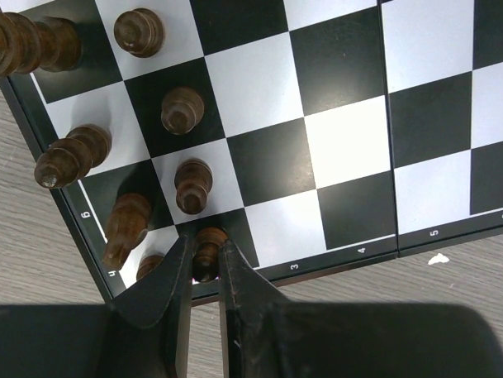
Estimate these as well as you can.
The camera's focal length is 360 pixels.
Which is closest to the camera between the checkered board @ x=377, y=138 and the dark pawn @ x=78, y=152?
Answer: dark pawn
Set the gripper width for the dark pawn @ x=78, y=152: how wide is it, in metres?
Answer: 0.015
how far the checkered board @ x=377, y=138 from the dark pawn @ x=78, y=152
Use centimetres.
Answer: 11.4
